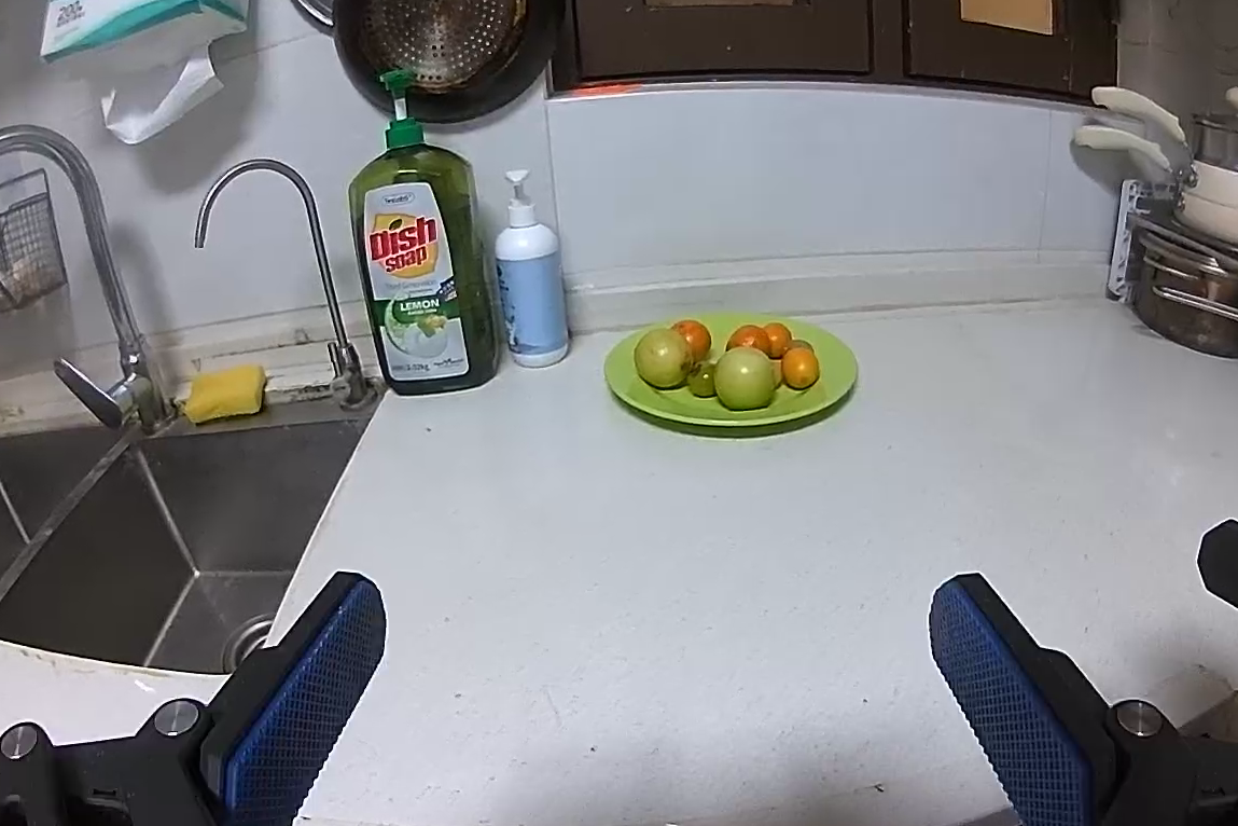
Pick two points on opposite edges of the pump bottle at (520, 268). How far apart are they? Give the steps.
Physical span ≈ 6.1 cm
Opposite edges: (495, 272), (561, 264)
Span in pixels = √((561 − 495)² + (272 − 264)²) = 66 px
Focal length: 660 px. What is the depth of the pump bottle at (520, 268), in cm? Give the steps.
Distance from the camera = focal length × physical span ÷ span in pixels = 660 × 6.1 ÷ 66 = 61.0 cm
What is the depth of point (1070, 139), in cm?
66.6
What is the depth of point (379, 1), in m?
0.50
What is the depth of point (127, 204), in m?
0.58
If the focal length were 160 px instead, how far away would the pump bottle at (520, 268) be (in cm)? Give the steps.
Distance from the camera = focal length × physical span ÷ span in pixels = 160 × 6.1 ÷ 66 = 14.8 cm
